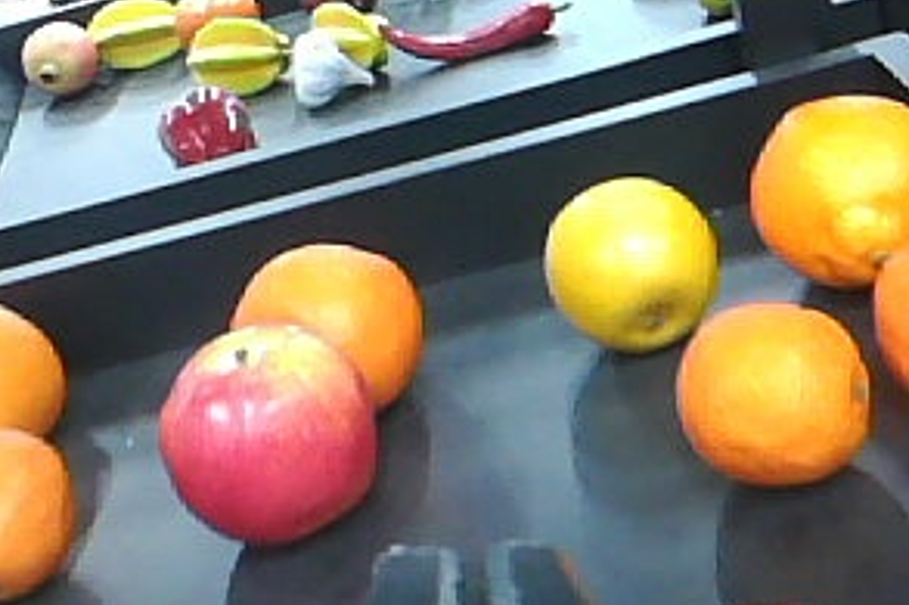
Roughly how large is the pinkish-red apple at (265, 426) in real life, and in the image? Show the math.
True size ≈ 9.1 cm
Endpoints: (220, 335), (317, 529)
Apparent size = √((317 − 220)² + (529 − 335)²) = 217 px
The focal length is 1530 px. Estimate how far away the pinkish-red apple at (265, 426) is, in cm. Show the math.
Distance = focal length × true size / apparent size = 1530 × 9.1 / 217 = 64.2 cm
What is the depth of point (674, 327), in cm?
69.0
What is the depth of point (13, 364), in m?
0.781
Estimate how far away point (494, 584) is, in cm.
11.1
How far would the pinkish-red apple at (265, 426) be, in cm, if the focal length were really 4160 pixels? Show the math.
Distance = focal length × true size / apparent size = 4160 × 9.1 / 217 = 174.5 cm
